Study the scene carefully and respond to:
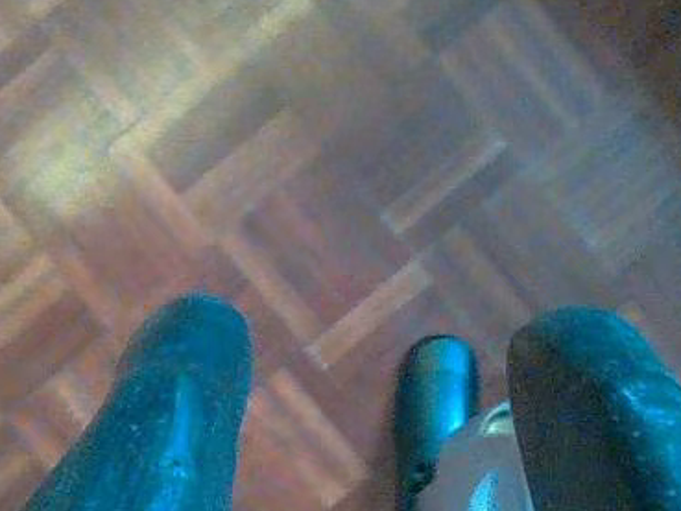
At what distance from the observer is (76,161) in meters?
0.674

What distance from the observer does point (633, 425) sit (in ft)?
0.228

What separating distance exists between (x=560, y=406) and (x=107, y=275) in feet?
2.063

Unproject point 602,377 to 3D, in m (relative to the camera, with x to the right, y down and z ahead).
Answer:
(0.027, 0.013, 0.078)

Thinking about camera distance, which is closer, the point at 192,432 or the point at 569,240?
the point at 192,432

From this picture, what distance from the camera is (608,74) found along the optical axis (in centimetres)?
67.8

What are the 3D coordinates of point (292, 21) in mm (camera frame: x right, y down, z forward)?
(-44, -210, 682)

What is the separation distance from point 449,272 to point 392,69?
18.8 cm

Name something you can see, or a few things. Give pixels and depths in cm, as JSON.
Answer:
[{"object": "floor", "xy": [10, 100], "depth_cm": 67.6}]

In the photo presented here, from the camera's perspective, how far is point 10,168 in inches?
26.52

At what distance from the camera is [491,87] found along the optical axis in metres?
0.678

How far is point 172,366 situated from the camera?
75 millimetres

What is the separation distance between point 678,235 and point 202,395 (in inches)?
26.60

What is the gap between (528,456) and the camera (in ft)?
0.333

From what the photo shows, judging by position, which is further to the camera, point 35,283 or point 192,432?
point 35,283

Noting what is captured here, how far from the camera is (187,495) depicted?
2.41 inches

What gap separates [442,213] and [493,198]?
4.8cm
